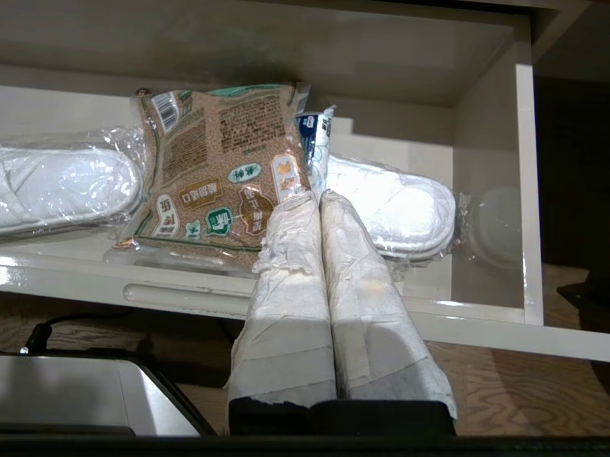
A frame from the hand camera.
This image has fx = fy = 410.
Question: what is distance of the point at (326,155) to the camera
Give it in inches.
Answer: It's about 17.3 in away.

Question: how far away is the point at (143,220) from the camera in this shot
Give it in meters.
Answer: Approximately 0.453 m.

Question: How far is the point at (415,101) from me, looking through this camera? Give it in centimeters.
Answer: Depth: 54.2 cm.

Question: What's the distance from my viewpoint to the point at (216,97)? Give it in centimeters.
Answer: 46.5 cm or so.

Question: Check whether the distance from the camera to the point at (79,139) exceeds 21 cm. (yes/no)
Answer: yes

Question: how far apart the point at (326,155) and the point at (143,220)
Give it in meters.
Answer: It's about 0.218 m.

